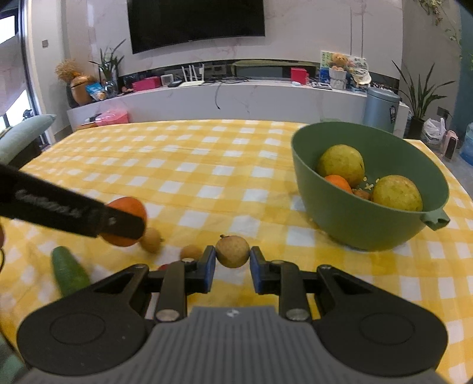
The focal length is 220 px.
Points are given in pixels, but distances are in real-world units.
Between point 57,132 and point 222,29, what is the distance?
2223 mm

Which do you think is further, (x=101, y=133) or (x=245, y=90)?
(x=245, y=90)

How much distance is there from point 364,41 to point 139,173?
6.289 ft

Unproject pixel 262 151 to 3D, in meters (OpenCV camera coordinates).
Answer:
(0.051, -0.082, 0.376)

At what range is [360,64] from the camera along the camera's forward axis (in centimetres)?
130.1

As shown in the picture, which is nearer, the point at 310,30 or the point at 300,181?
the point at 300,181

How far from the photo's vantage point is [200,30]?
138.1 centimetres

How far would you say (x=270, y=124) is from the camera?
486 mm

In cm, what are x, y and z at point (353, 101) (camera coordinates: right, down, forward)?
(87.9, -71.3, 133.6)

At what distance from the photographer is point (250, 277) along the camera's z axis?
0.191 m

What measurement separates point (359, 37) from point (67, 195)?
2014 millimetres

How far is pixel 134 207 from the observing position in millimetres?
164

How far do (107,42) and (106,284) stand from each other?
2520 millimetres

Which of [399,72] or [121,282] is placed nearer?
[121,282]

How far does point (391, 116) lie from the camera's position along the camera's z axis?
3.639 feet

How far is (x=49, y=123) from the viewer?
0.674 meters

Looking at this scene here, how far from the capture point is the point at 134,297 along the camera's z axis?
2.59 inches
